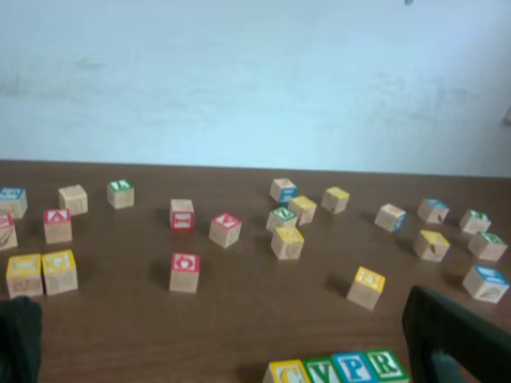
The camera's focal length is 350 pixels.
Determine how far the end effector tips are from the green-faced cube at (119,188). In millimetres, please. That's about 441 millimetres.
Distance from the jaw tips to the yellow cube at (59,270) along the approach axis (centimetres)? Something like 21.2 centimetres.
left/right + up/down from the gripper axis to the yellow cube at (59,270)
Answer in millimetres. Shift 156 millimetres left and 157 millimetres down.
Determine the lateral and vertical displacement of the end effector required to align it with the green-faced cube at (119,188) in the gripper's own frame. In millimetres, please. Go 137 millimetres left and 151 millimetres down.
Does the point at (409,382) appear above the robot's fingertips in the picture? No.
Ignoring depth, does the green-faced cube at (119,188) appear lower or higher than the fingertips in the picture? In the picture, the green-faced cube at (119,188) appears higher than the fingertips.
